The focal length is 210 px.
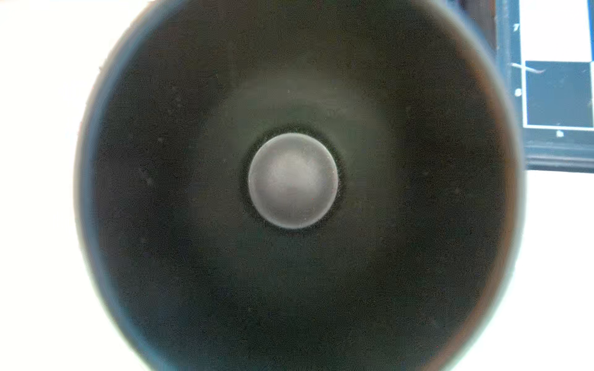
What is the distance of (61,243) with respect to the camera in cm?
15.4

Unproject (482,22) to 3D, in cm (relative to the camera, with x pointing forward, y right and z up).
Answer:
(12.1, 11.2, 8.6)

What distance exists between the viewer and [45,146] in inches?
6.28

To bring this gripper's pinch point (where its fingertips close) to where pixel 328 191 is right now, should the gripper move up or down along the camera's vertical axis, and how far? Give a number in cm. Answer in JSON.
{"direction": "up", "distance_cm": 4.4}

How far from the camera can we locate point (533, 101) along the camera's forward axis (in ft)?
0.370

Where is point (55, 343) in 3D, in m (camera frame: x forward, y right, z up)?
(0.150, -0.168, -0.111)

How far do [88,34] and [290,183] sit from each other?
20.1cm

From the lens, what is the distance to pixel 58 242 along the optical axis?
0.154 meters

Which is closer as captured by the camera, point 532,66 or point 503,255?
point 503,255

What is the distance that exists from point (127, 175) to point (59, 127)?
6.61 inches

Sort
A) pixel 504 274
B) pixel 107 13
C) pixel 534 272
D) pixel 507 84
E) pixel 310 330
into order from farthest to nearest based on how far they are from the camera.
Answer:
pixel 107 13 > pixel 534 272 > pixel 507 84 > pixel 310 330 > pixel 504 274

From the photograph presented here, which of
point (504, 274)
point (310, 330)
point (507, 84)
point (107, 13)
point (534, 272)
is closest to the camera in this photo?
point (504, 274)

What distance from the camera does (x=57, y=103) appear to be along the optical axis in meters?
0.163

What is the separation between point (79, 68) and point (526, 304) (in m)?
0.364

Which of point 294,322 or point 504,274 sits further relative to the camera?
point 294,322

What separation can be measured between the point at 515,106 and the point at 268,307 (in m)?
0.159

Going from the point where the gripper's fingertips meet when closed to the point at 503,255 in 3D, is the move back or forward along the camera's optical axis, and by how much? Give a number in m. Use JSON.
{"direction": "back", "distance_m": 0.044}

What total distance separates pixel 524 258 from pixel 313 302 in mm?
162

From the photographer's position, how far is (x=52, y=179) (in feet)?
0.516

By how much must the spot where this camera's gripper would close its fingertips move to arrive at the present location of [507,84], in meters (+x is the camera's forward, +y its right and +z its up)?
(0.020, 0.121, 0.099)

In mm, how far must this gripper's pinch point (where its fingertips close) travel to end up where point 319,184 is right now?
62

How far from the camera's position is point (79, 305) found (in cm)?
15.1

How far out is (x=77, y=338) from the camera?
149mm

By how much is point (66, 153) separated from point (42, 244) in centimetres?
6.6

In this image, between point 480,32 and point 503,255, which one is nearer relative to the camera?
point 503,255

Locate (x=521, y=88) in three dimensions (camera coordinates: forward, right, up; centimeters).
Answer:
(11.4, 12.7, 4.6)

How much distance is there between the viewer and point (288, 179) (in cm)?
13.0
